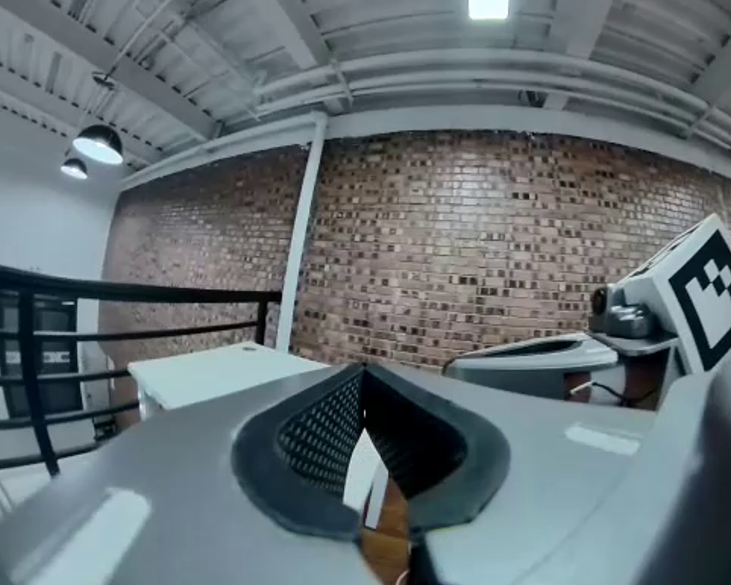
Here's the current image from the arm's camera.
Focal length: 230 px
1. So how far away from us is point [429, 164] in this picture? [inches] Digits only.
59.4
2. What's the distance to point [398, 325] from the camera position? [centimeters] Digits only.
157.7
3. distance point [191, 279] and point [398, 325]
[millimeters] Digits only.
2333
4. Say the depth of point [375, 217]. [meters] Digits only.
1.631
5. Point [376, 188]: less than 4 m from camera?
Yes.
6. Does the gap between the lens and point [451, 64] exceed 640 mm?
Yes.
